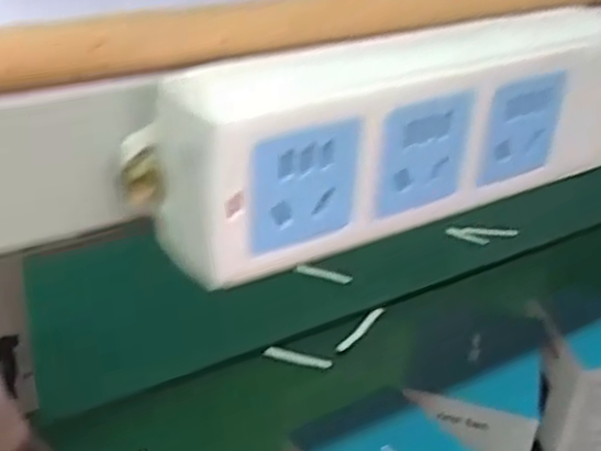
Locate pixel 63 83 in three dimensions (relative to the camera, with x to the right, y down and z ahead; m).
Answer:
(-0.057, -0.034, 0.195)

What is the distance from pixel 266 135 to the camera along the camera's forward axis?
0.20 meters

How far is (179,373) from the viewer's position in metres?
1.16

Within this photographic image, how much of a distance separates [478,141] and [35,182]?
0.424ft

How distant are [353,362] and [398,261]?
0.30 metres

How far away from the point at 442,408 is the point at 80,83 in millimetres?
557

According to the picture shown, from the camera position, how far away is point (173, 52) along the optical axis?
0.684 feet

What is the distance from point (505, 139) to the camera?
25.3 cm

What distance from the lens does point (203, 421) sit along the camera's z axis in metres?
1.16

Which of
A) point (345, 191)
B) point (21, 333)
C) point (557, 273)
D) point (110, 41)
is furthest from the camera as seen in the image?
point (557, 273)

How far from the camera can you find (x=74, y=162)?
0.21m

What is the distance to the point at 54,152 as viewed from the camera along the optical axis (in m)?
0.20

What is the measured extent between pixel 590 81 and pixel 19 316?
29.26 inches

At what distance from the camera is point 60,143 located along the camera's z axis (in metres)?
0.20

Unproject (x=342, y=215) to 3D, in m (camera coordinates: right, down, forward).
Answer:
(0.012, -0.003, 0.227)

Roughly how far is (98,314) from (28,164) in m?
1.01

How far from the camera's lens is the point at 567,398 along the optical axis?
29.56 inches

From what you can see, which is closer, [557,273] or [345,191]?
[345,191]

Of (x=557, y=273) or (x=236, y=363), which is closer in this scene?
(x=236, y=363)

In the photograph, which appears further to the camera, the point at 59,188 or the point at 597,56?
the point at 597,56

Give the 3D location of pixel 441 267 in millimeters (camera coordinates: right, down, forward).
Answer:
(240, 72, 1388)

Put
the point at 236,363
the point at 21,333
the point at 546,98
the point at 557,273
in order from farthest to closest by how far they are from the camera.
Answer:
1. the point at 557,273
2. the point at 236,363
3. the point at 21,333
4. the point at 546,98

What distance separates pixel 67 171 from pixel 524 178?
146mm
